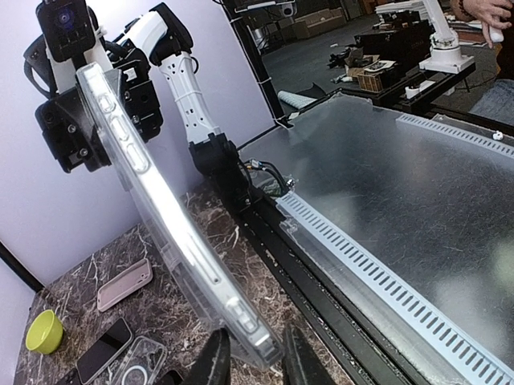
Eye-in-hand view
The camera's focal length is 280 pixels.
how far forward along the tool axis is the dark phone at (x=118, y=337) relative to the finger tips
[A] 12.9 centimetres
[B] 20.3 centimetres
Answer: B
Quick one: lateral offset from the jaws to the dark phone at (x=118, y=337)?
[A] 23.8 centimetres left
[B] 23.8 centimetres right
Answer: A
